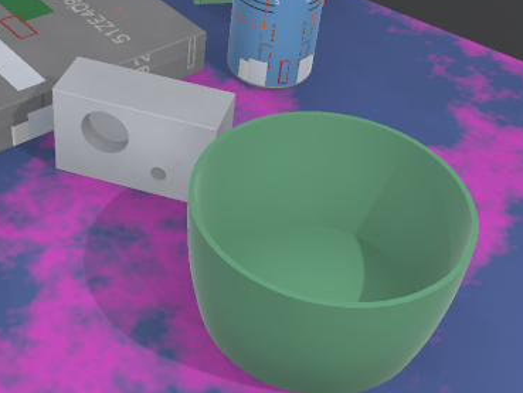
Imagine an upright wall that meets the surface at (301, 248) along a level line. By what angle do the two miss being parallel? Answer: Approx. 90°
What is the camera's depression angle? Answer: Approx. 41°
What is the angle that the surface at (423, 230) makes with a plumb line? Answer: Approx. 8°
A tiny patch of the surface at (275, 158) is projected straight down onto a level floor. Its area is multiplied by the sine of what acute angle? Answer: Approx. 5°
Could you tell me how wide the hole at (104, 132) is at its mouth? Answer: Approx. 2.6 cm
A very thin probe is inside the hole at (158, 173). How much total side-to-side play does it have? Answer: Approx. 0.8 cm
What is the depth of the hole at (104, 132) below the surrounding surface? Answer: Approx. 1.0 cm
